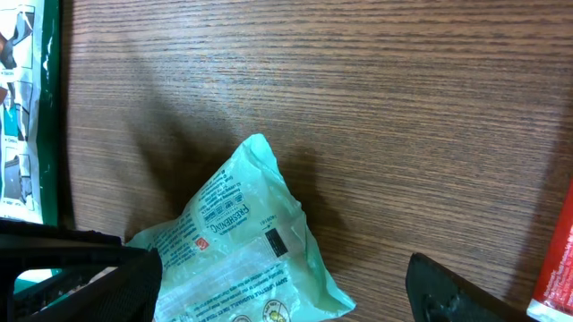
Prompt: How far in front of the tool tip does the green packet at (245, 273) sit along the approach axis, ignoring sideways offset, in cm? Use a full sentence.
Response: The approach-axis offset between the TCP and the green packet at (245, 273) is 2.3 centimetres.

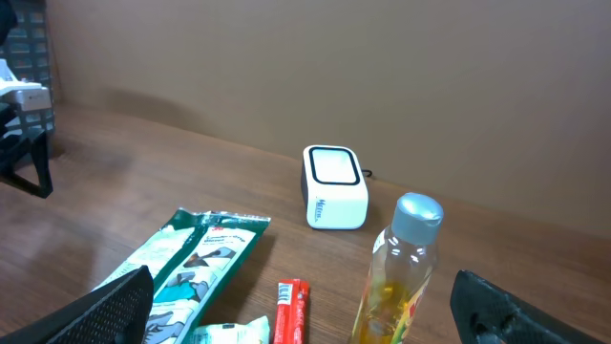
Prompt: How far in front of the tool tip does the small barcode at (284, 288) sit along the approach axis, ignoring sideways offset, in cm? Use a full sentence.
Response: The approach-axis offset between the TCP and the small barcode at (284, 288) is 17.5 centimetres.

